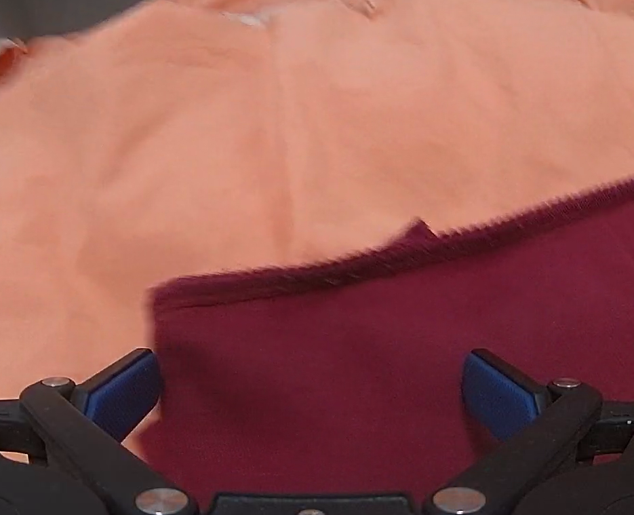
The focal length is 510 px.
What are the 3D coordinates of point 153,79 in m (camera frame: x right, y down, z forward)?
(-0.116, -0.125, 0.329)

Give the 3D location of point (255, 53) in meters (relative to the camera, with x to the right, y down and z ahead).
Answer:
(-0.045, -0.149, 0.348)

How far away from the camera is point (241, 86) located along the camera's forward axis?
1.048 ft

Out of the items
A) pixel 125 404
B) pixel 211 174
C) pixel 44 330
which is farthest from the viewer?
pixel 211 174

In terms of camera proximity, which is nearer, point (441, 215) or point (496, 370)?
point (496, 370)

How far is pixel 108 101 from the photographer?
0.311 meters

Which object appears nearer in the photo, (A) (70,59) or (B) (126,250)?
(B) (126,250)

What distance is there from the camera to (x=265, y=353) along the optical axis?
15.5cm

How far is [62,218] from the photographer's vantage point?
25.5 centimetres

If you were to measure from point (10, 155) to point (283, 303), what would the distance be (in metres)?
0.256

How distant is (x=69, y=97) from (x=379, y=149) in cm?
22.0

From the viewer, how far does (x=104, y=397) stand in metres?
0.107

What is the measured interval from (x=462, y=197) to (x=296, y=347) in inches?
5.25

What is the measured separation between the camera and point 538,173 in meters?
0.251

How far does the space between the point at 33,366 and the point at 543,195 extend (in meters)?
0.262

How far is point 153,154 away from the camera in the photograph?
0.917ft

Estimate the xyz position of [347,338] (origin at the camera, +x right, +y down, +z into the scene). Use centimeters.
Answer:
(1.0, 2.6, 16.0)

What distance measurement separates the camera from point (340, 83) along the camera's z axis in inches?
12.20

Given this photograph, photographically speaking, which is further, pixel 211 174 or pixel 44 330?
pixel 211 174

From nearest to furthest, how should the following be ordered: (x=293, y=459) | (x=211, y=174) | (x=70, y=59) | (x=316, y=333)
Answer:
(x=293, y=459) → (x=316, y=333) → (x=211, y=174) → (x=70, y=59)

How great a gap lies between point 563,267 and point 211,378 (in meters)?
0.131

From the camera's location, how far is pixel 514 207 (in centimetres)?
23.9

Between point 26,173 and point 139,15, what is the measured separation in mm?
166
